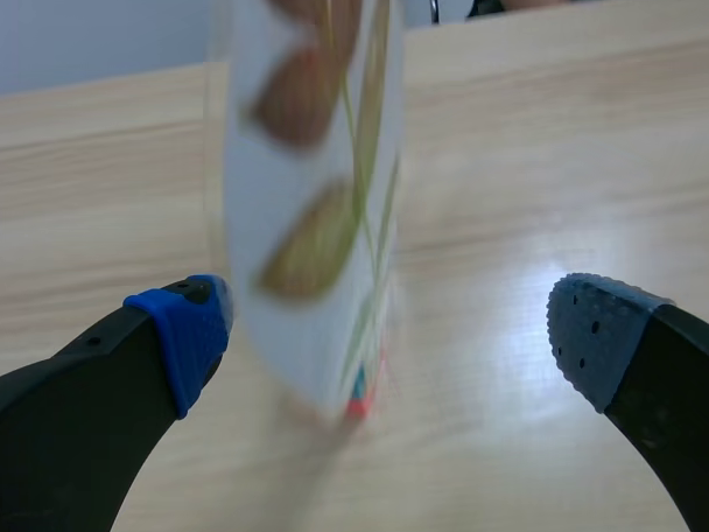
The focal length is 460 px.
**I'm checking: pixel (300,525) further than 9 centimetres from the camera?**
Yep.

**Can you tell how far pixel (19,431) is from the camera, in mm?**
61 millimetres.

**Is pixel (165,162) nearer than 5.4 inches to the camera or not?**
Nope.

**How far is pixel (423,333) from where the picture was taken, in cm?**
22.2 centimetres.

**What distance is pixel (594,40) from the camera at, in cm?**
32.7 centimetres.

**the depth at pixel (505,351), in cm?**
21.1 centimetres.

